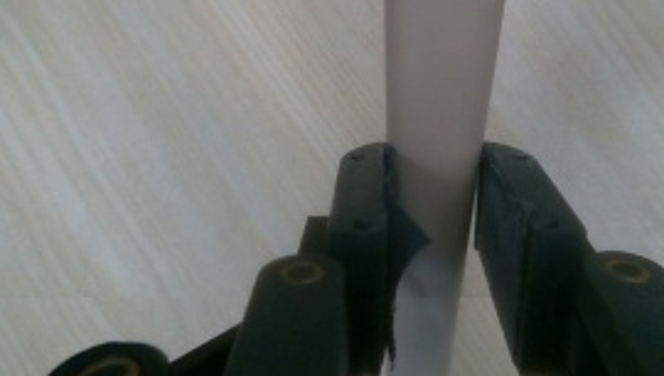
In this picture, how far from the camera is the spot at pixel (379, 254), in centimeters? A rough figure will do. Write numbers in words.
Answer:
seven centimetres
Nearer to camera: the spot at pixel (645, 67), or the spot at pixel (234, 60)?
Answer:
the spot at pixel (645, 67)
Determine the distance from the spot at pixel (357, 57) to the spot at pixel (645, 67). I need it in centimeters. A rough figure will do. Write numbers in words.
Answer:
nine centimetres
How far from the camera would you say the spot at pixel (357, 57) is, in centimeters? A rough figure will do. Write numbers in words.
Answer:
seventeen centimetres
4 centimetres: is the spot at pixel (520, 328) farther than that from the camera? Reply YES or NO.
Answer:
YES
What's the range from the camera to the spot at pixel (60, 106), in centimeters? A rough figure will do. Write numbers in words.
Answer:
nineteen centimetres
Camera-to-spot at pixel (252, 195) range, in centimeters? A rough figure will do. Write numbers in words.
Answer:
eighteen centimetres
